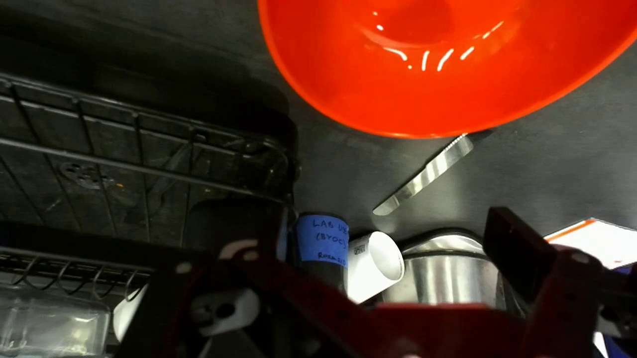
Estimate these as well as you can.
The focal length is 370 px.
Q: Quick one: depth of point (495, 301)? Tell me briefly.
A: That's 36.4 centimeters.
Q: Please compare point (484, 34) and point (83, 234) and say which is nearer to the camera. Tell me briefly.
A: Point (83, 234).
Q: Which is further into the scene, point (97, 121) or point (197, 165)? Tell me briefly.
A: The more distant is point (197, 165).
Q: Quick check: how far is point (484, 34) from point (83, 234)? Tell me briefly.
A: Approximately 19.5 centimeters.
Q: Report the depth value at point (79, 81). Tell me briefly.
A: The depth is 16.9 centimeters.
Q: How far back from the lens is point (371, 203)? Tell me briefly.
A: Approximately 33.7 centimeters.
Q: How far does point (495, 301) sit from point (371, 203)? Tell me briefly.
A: Roughly 16.4 centimeters in a straight line.
